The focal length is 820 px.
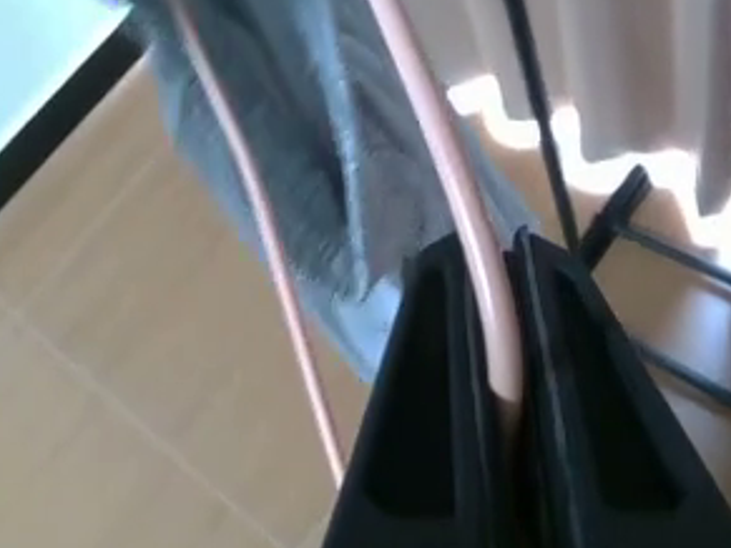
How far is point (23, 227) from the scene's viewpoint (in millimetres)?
1734

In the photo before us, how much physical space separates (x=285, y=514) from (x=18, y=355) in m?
0.666

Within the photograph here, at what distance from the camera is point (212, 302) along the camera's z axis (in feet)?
4.785

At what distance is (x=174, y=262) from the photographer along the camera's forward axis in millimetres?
1534

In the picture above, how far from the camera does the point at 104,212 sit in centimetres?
166.2

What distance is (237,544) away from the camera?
1.245 meters

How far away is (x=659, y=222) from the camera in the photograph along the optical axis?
3.804 feet

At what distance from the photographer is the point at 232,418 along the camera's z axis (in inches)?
52.83

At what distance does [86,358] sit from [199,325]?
234 millimetres

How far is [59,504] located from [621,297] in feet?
3.209

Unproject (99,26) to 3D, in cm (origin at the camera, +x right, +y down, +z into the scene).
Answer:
(-60.7, -56.8, 194.3)

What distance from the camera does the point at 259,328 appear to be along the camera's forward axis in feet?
4.574

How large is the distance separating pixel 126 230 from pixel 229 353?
0.384 m

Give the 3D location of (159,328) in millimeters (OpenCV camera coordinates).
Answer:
(-361, 95, 1481)

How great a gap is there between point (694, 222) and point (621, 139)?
16.1 cm

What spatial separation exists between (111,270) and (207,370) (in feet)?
1.077

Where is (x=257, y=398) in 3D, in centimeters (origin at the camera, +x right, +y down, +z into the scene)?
(-17.2, 20.1, 134.0)

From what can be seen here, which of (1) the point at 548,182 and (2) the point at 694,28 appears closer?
(2) the point at 694,28

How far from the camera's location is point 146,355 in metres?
1.469
